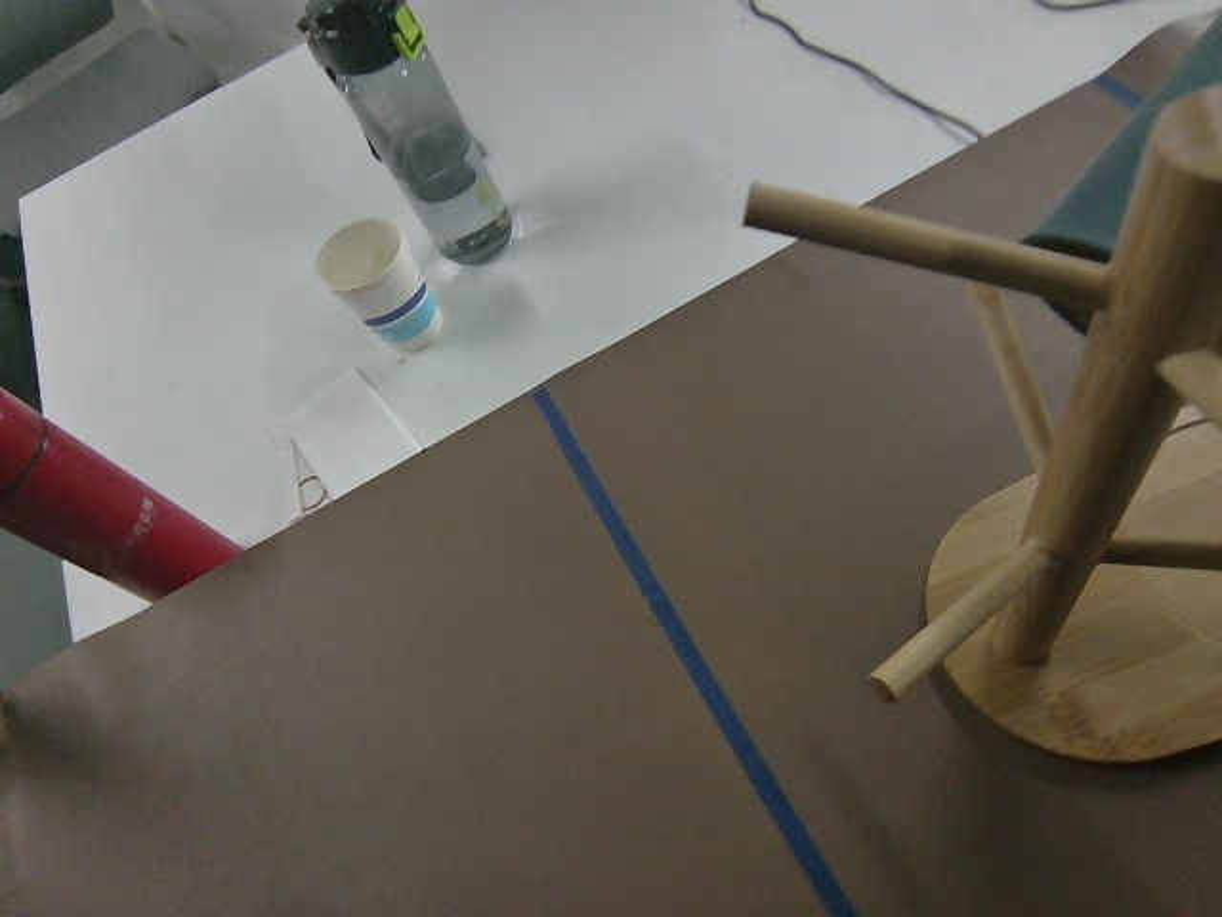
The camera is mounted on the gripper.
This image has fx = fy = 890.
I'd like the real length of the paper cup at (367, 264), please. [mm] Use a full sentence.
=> Taking its longest dimension, the paper cup at (367, 264) measures about 106 mm.
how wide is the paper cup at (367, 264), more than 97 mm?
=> no
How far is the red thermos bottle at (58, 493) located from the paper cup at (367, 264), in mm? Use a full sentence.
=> The red thermos bottle at (58, 493) and the paper cup at (367, 264) are 275 mm apart.
